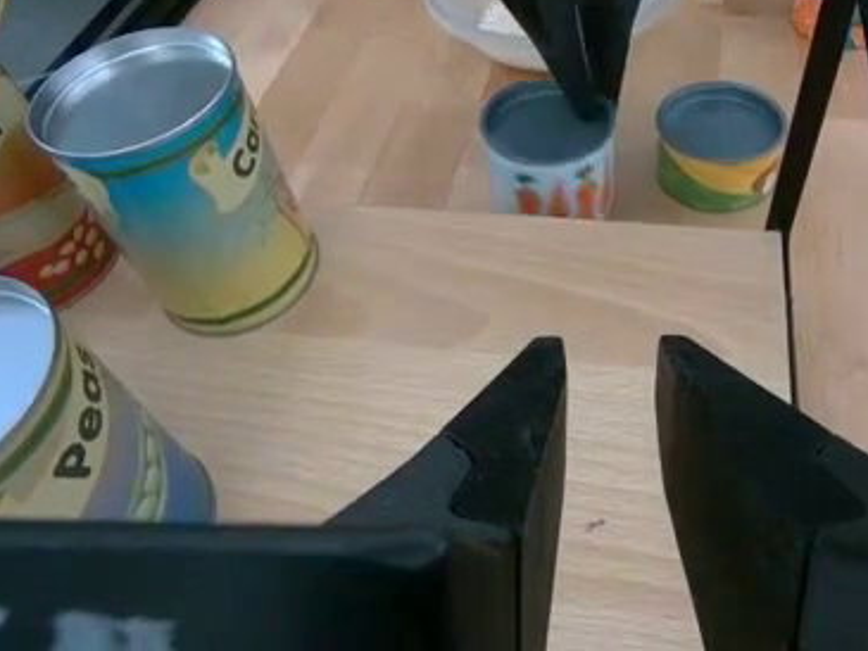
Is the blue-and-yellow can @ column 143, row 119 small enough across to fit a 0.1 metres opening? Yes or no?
yes
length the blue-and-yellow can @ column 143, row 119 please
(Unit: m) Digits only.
0.11
